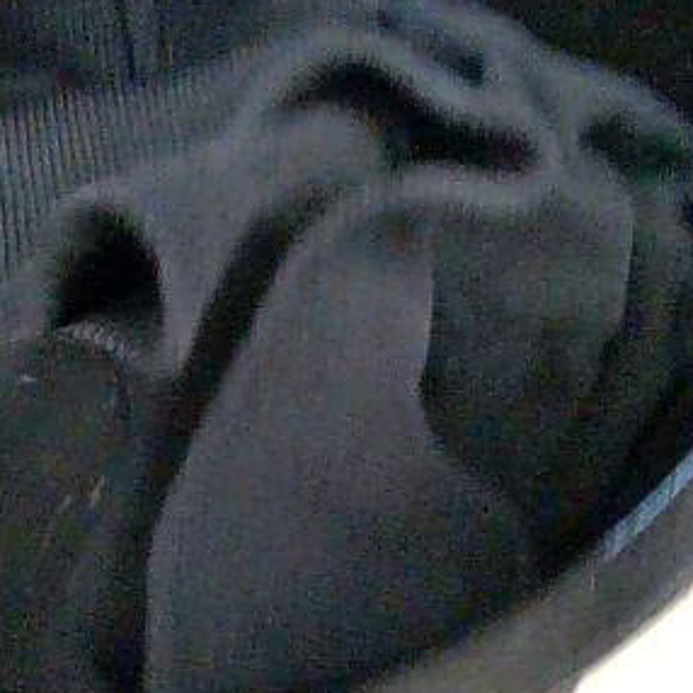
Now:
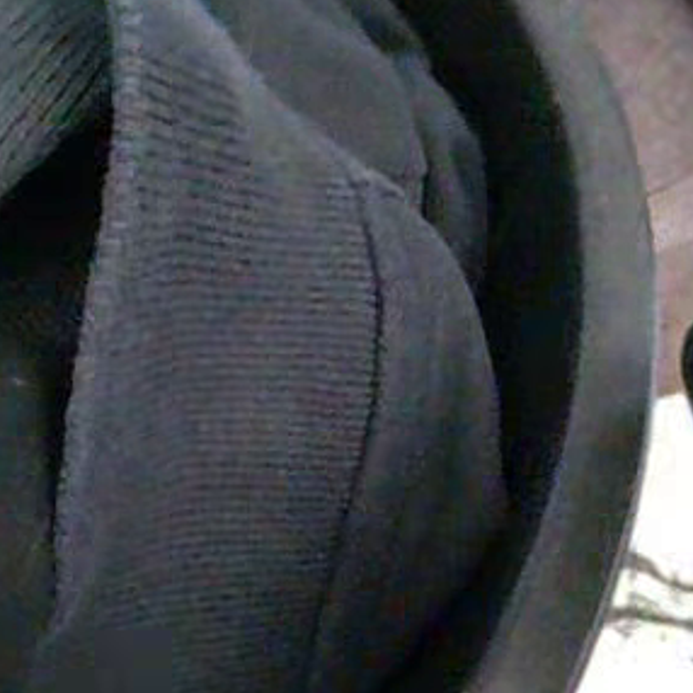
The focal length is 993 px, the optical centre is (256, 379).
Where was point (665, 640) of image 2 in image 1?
out of view
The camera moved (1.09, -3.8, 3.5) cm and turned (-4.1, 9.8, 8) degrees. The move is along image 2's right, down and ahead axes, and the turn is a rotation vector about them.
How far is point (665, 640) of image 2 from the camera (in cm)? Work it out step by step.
Same point in image 1: out of view, so can't triangulate
Estimated depth ≈ 86.3 cm
